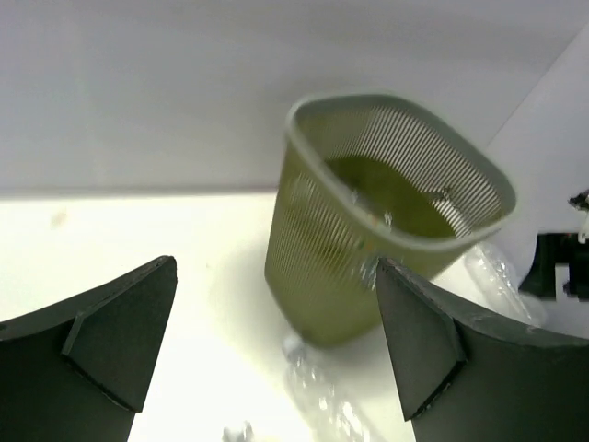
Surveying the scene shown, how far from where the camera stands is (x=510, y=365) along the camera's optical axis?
58 mm

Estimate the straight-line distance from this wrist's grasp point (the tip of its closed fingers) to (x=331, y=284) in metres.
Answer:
0.273

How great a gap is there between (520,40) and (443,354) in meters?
0.743

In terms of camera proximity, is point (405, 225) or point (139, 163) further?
point (139, 163)

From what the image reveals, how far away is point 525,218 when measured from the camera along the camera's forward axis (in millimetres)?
741

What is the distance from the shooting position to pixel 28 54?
0.462 meters

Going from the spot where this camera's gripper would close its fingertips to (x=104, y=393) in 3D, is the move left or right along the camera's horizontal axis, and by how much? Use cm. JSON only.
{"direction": "left", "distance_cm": 4.3}

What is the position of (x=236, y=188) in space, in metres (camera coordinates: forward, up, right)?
(0.736, 0.074, -0.103)

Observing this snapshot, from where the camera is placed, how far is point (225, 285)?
59.4 centimetres

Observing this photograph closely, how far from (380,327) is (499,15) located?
21.42 inches

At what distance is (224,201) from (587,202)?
591mm

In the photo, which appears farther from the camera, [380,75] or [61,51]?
[380,75]

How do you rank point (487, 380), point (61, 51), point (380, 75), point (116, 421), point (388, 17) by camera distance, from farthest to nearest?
point (380, 75)
point (388, 17)
point (61, 51)
point (116, 421)
point (487, 380)

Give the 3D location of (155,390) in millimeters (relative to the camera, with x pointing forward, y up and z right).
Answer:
(473, -220, -174)

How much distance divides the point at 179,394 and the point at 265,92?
18.38 inches

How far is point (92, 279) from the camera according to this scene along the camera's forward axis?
0.554 m

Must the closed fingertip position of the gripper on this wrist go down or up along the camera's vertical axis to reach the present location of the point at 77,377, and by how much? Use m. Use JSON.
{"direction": "down", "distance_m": 0.018}

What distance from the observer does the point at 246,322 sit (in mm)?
560

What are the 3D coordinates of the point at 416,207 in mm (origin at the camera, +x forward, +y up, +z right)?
(549, 26, 196)

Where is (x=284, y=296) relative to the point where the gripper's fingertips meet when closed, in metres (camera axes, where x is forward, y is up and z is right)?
(0.381, -0.089, 0.001)

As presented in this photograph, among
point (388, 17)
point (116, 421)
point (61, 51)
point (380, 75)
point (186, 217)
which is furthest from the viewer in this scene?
point (186, 217)

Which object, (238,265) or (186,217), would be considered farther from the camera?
(186,217)

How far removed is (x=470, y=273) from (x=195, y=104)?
24.18 inches

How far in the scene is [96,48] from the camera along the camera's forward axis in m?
0.475

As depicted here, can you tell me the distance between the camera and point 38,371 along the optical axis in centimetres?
6.9

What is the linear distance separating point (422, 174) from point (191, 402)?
453 mm

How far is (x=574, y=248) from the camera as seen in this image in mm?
501
